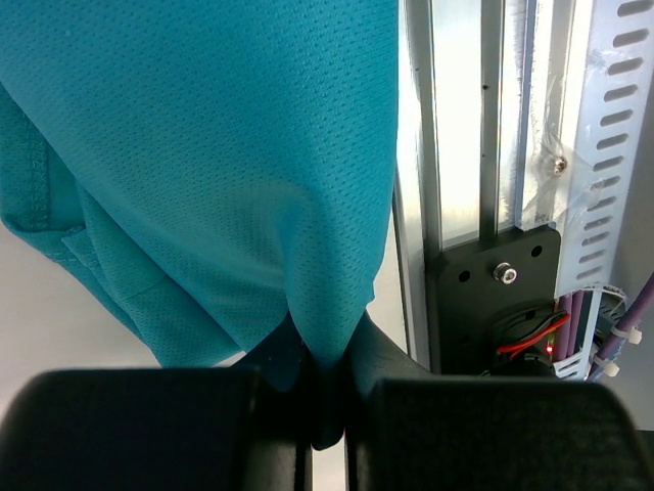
estimated depth of the teal t-shirt seen at <204, 154>	0.099 m
lens-to-spot at <153, 126> distance	0.097 m
camera depth of the spot at <283, 228>	0.098 m
the spot at <448, 320> z-depth	0.198 m
closest between the spot at <120, 322> and the spot at <192, 24>	the spot at <192, 24>
